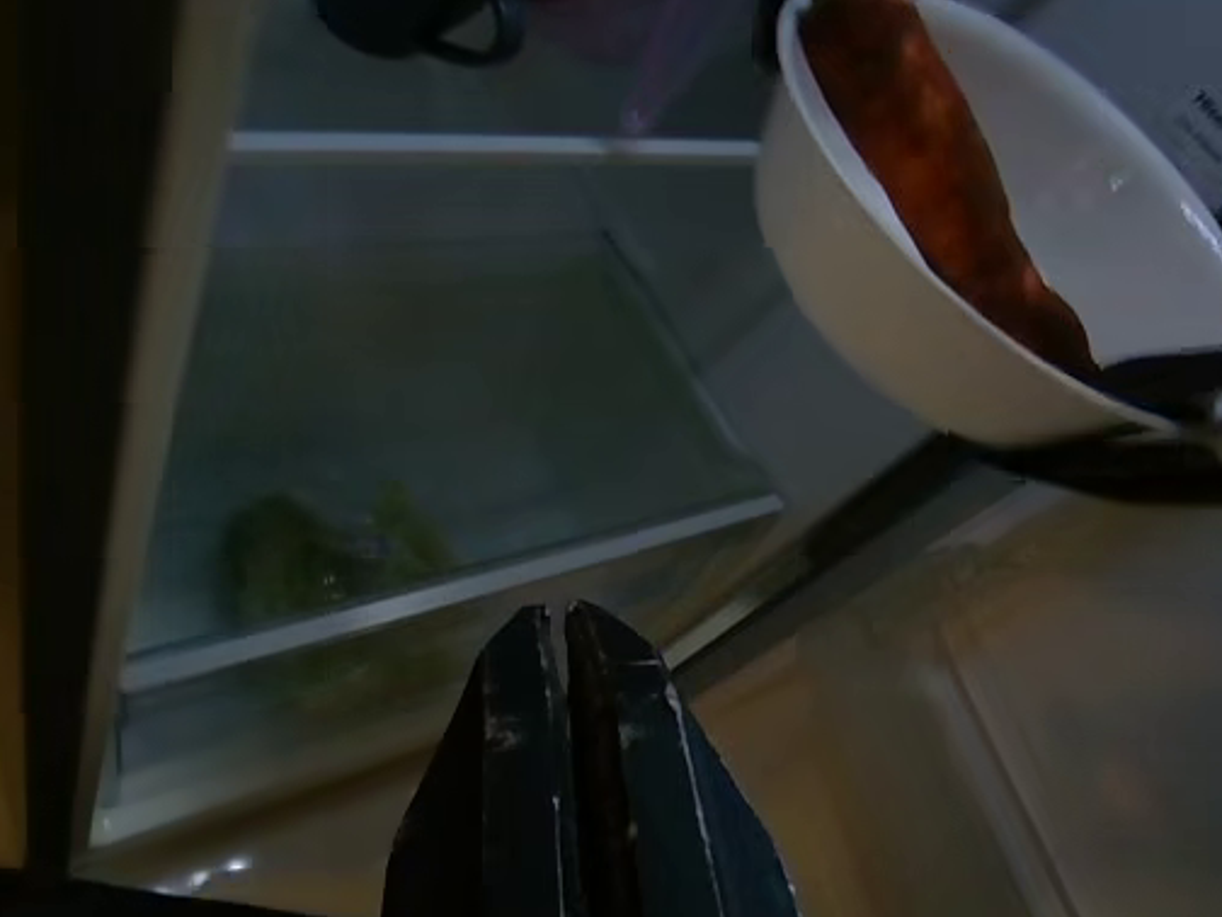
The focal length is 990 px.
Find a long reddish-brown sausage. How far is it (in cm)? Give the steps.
Position in the image: (895, 95)
Endpoints: (892, 203), (988, 152)
Size in pixels = √((988 − 892)² + (203 − 152)²) = 109 px
Actual size ≈ 2.9 cm
Depth = focal length × actual size / size in pixels = 990 × 2.9 / 109 = 26.3 cm
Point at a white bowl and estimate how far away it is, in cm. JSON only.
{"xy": [1116, 229], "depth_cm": 32.6}
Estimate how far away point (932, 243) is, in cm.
28.6
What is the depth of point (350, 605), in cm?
52.5
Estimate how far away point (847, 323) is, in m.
0.282
